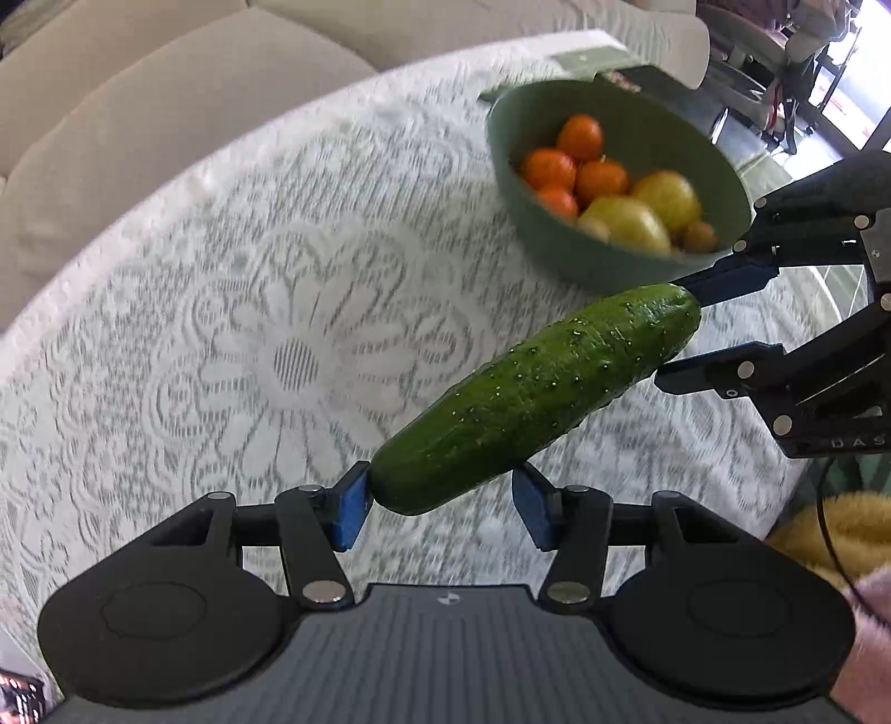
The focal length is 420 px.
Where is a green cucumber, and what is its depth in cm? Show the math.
Pixel: (533, 393)
Edges: (505, 353), (560, 436)
Size in pixels = sqrt((560 - 505)**2 + (436 - 353)**2) = 100 px
True size ~ 3.4 cm
Depth = focal length * true size / size in pixels = 420 * 3.4 / 100 = 14.3 cm
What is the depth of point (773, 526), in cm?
21.4
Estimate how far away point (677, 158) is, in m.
0.277
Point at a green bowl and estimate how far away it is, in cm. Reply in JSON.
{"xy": [645, 137], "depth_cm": 28.8}
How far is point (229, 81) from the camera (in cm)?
41.8
